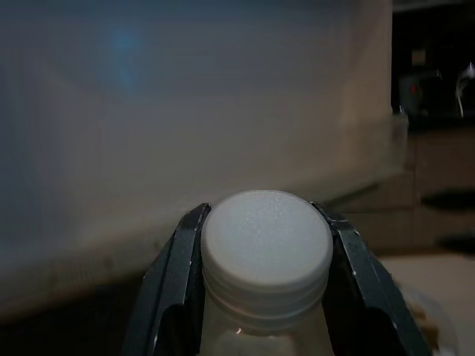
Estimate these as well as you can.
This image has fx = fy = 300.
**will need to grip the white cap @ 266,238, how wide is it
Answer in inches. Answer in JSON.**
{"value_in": 1.3}

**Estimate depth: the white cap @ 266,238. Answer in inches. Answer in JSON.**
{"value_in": 3.0}

